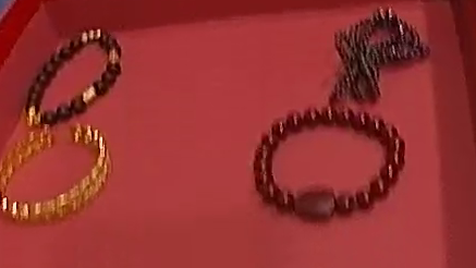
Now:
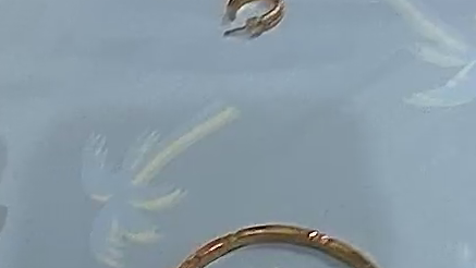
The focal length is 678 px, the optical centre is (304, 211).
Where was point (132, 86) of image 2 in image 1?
out of view
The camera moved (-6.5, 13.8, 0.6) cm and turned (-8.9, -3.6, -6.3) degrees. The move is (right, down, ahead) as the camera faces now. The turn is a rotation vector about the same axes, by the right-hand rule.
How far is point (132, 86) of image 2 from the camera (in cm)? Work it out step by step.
Same point in image 1: out of view, so can't triangulate
Depth ≈ 19.5 cm
